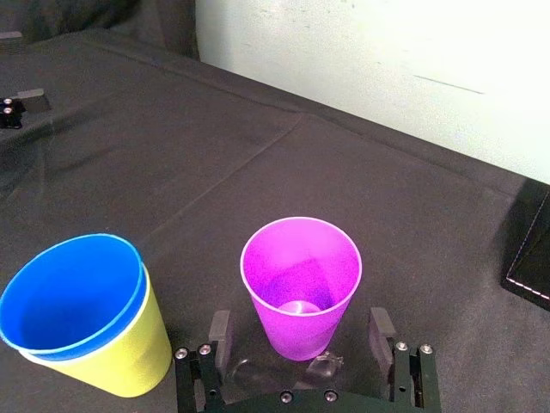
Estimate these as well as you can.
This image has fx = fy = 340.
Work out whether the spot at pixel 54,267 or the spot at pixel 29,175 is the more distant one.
The spot at pixel 29,175
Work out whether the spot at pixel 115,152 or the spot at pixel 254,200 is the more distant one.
The spot at pixel 115,152
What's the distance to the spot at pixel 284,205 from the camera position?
32.6 centimetres
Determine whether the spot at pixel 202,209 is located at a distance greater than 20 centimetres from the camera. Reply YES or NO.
YES
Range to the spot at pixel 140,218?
31.8 centimetres
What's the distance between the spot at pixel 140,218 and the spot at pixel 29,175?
16.1 centimetres
